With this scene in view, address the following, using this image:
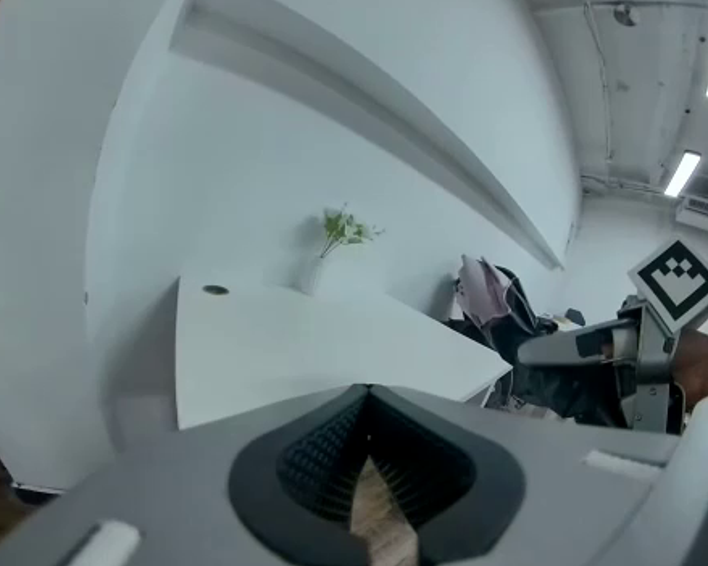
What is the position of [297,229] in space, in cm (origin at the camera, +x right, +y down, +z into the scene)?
(-18.0, -16.7, 74.8)

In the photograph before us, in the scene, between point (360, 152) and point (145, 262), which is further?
point (360, 152)

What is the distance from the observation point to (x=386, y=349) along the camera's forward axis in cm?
54.9

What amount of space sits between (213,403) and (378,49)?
0.877 meters

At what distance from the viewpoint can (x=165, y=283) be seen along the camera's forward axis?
0.574 m

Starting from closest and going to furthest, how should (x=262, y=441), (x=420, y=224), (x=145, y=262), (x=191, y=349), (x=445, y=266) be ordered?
(x=262, y=441) < (x=191, y=349) < (x=145, y=262) < (x=420, y=224) < (x=445, y=266)

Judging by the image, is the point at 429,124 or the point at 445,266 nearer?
the point at 429,124

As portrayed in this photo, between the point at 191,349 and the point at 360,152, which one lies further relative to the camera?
the point at 360,152

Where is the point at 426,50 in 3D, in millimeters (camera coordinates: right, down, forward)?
(238, -781, 593)

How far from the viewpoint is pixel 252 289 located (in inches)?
26.61

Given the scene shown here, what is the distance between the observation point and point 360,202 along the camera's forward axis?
33.22 inches

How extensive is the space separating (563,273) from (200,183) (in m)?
5.054

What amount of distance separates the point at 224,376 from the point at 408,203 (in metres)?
0.913

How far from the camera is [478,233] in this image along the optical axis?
1.398m

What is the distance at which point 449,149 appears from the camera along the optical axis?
3.108 feet

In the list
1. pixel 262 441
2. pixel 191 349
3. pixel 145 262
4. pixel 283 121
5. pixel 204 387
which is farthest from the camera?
pixel 283 121

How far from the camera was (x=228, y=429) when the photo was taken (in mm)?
71

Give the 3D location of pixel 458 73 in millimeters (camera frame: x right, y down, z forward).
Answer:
(405, -817, 706)

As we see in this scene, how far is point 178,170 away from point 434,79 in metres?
0.852

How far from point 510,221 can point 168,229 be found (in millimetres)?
2079

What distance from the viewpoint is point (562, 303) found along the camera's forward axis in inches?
136.71

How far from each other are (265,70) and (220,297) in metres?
0.629

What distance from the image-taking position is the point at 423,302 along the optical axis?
1271mm
